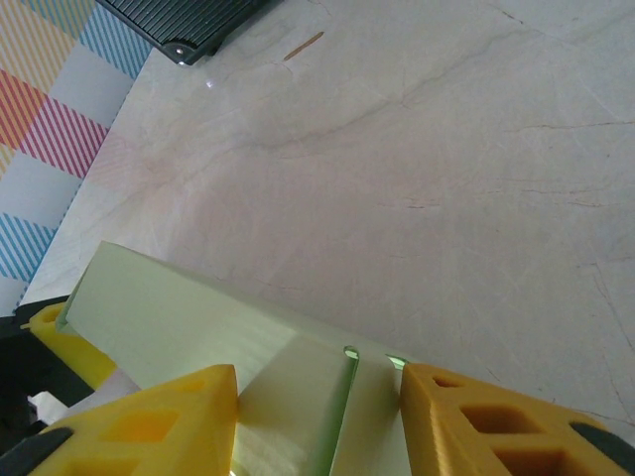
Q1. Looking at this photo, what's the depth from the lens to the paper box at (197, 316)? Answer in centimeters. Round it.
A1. 12 centimeters

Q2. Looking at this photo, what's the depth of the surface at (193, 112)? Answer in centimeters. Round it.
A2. 40 centimeters

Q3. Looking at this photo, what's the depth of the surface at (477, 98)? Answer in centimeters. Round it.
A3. 20 centimeters

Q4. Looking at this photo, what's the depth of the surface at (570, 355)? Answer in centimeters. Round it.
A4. 14 centimeters

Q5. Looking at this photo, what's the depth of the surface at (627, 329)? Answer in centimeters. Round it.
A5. 13 centimeters

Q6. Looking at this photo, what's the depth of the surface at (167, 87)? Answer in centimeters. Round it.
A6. 47 centimeters

